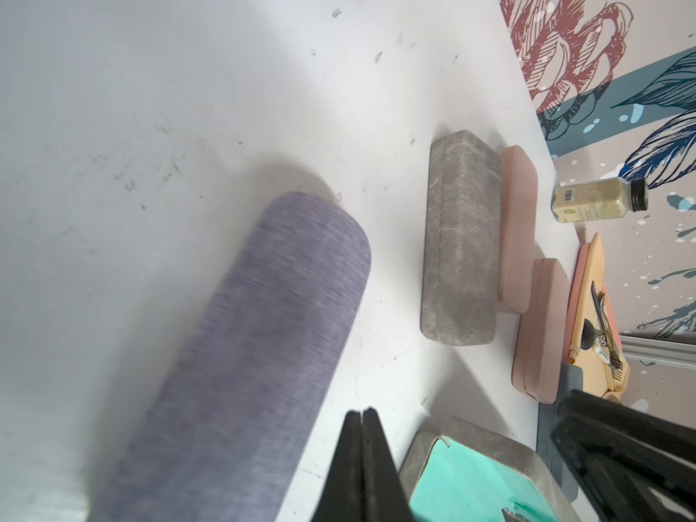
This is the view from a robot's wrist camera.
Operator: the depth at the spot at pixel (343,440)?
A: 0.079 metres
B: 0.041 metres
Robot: A
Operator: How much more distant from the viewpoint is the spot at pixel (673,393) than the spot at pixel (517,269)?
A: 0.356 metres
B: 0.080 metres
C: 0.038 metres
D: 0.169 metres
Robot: A
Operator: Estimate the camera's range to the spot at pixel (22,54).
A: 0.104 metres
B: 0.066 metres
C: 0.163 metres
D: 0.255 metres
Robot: A
